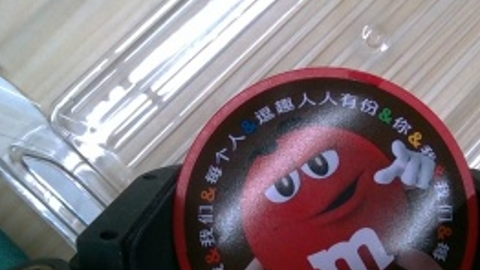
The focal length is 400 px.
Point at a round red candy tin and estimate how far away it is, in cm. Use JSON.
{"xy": [327, 197], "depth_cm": 7.5}
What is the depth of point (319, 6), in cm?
18.1
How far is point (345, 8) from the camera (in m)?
0.182
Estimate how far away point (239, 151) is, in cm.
7.6
